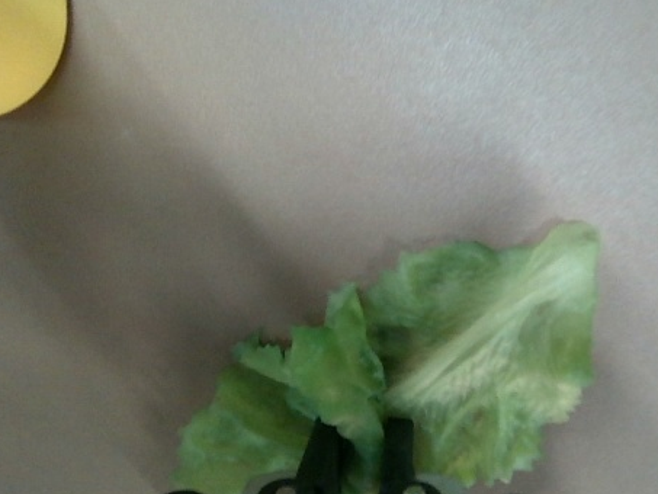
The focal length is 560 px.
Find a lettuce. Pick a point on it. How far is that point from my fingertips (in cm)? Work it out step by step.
Where the fingertips would meet: at (367, 454), depth ≈ 16.4 cm
Lettuce: at (466, 342), depth ≈ 15.0 cm
Forward = object depth - fingertip depth = 15.0 - 16.4 = -1.4 cm
Right of the fingertips ≈ 2.7 cm
Down from the fingertips ≈ -3.5 cm
Straight-line distance = √(forward² + right² + down²) = √((-1.4)² + 2.7² + (-3.5)²) = 4.6 cm
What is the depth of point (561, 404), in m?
0.151
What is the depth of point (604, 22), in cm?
14.5
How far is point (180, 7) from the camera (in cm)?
15.4
